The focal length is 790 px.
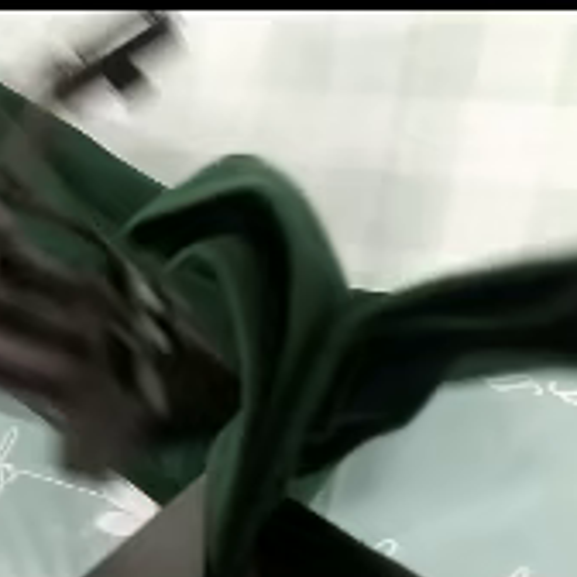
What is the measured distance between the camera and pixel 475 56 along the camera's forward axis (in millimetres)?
432

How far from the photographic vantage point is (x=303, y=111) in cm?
46.1

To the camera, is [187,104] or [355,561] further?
[187,104]

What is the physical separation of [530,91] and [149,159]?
22.1 centimetres

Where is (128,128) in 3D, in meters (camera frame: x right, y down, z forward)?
(-0.101, -0.101, 0.497)

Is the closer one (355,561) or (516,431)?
(355,561)

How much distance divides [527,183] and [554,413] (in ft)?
0.384

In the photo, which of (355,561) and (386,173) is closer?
(355,561)

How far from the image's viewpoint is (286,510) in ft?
0.546

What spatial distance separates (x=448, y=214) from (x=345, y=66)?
0.104 m

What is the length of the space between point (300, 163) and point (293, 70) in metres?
0.054

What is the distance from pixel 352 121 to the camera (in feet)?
1.478

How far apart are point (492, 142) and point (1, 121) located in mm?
297

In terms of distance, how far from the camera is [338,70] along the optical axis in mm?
456

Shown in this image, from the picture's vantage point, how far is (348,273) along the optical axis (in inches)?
17.46

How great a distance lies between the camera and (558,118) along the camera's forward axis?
0.415 meters

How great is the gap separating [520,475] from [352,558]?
0.934 feet

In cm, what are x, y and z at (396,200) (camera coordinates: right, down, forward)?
(5.8, -4.7, 43.8)

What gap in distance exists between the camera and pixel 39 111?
504mm

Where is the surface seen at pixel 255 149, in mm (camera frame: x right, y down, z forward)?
(-19, -81, 468)

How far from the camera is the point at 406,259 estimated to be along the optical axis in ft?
1.421
